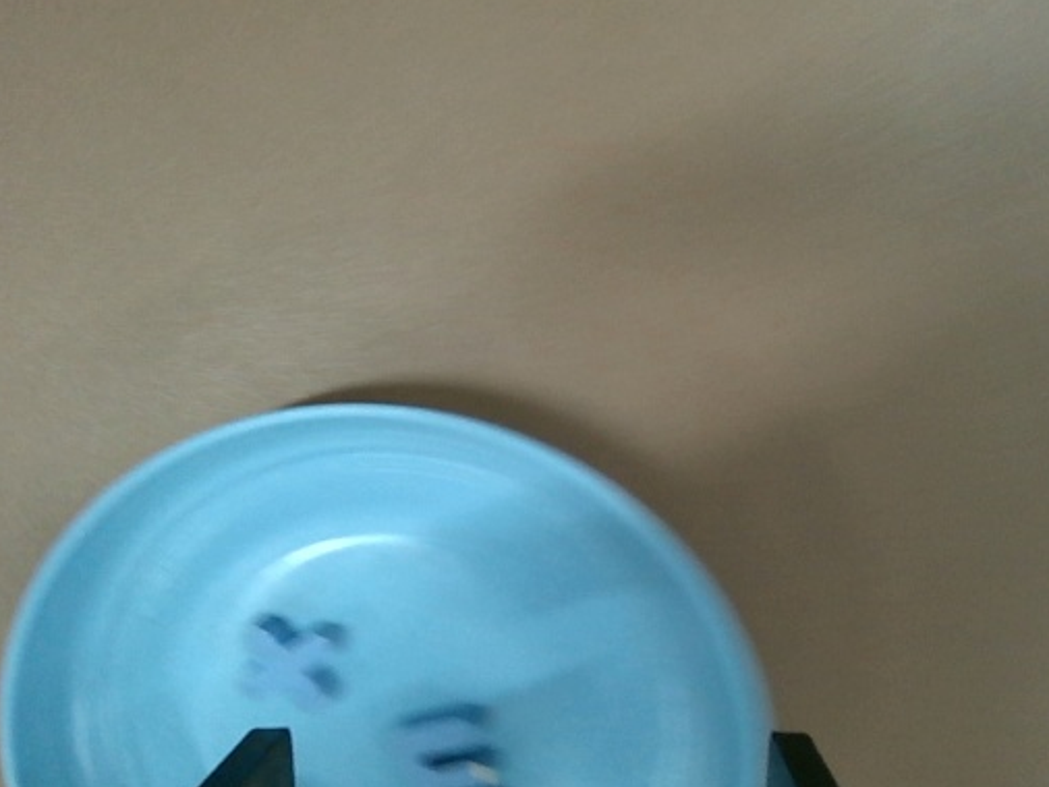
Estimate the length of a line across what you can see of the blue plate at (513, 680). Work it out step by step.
Actual size ~ 19.3 cm
Opposite edges: (3, 683), (761, 683)
Apparent size = 761 - 3 = 758 px
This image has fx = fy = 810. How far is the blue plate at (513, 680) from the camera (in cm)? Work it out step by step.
Depth = focal length * actual size / apparent size = 810 * 19.3 / 758 = 20.6 cm
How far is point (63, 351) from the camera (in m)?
0.211
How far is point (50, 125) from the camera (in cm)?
19.8
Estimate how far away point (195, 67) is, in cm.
19.4
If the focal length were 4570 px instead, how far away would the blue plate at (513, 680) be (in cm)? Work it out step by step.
Depth = focal length * actual size / apparent size = 4570 * 19.3 / 758 = 116.4 cm
